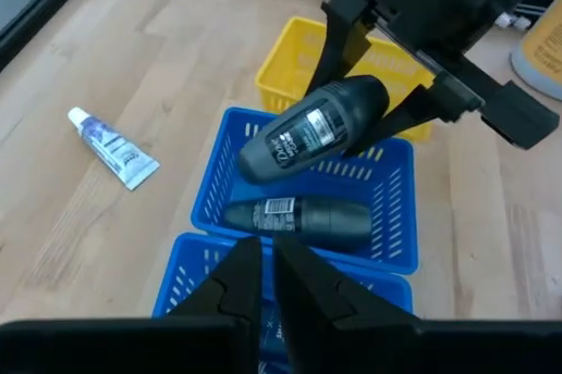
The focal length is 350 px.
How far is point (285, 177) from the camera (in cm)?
24.4
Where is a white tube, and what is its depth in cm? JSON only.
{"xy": [131, 163], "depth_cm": 32.2}
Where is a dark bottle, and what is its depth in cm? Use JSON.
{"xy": [321, 125], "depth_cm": 22.8}
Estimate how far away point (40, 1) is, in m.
0.439
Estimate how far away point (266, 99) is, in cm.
32.2
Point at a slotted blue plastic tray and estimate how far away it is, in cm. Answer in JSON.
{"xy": [370, 178], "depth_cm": 30.3}
